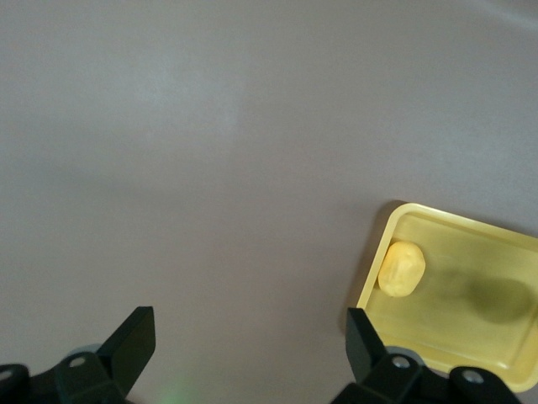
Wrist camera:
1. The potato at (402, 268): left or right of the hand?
Right
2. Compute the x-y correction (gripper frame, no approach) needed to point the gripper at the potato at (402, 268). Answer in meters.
Right: 0.215 meters; down: 0.067 meters
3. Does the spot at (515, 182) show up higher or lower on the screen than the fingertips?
Higher
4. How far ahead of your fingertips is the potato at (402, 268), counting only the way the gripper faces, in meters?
Approx. 0.341 meters
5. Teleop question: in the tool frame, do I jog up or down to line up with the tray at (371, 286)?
Down
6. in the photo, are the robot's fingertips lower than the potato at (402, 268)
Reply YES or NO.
YES
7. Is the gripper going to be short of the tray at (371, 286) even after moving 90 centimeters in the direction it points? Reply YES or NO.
NO
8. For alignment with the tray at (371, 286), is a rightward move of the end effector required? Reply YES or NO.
YES
